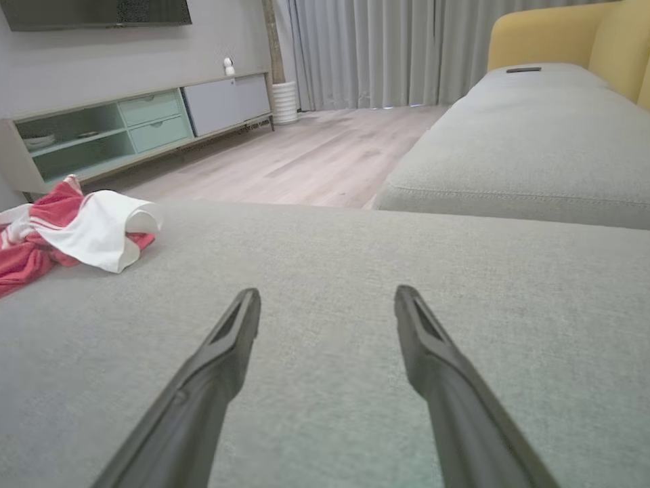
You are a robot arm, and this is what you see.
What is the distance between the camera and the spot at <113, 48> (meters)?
2.20 meters
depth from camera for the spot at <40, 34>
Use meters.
1.83 meters
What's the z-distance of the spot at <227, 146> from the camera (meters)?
2.80 meters
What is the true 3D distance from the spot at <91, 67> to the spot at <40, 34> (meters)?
0.30 meters
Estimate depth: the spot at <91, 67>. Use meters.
2.09 meters
